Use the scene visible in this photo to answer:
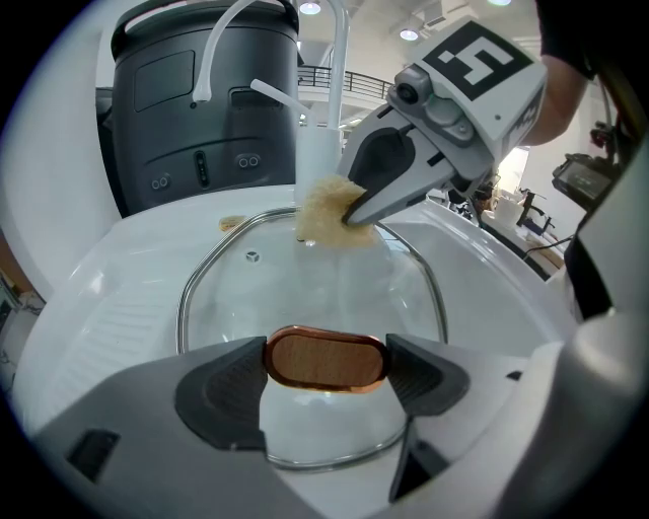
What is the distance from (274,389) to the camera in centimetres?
16.1

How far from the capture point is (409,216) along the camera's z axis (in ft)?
0.763

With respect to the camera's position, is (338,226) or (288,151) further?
(288,151)

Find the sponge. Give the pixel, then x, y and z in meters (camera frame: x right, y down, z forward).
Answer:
(327, 211), at (0.001, -0.041, 0.126)

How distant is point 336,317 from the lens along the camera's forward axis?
0.828 feet

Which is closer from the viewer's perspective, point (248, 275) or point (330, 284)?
point (248, 275)

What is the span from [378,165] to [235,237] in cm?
17.7

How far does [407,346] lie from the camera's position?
0.211 feet

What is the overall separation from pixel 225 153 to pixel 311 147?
0.302 m

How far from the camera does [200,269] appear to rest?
140 mm

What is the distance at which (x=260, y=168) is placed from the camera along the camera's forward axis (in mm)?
350

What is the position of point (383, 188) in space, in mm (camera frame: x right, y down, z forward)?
(49, -60, 116)

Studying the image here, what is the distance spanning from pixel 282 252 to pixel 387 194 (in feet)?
0.487

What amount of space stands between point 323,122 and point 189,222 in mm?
243

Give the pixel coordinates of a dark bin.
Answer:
(204, 107)

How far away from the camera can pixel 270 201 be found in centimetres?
23.2

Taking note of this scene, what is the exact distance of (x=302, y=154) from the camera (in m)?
0.153

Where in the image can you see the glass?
[305, 295]

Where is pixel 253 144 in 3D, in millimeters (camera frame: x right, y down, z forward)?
(-184, -292, 307)

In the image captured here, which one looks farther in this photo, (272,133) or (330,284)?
(272,133)
